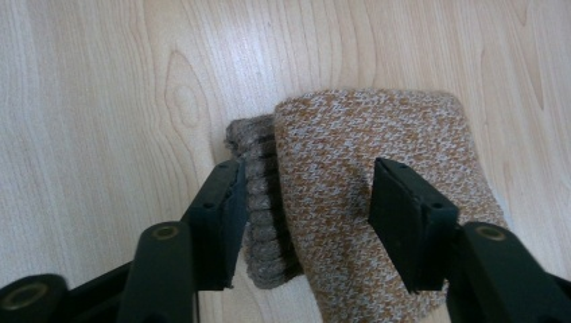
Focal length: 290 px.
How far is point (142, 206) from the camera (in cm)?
15.7
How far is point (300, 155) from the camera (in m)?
0.111
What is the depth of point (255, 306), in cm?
17.1
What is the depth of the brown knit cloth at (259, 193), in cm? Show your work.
Physical span ~ 7.9 cm
Opposite edges: (246, 119), (277, 286)
Span in the image = sqrt((277 - 246)**2 + (286 - 119)**2) = 170 px
Depth = focal length * physical span / span in the image = 290 * 7.9 / 170 = 13.5 cm
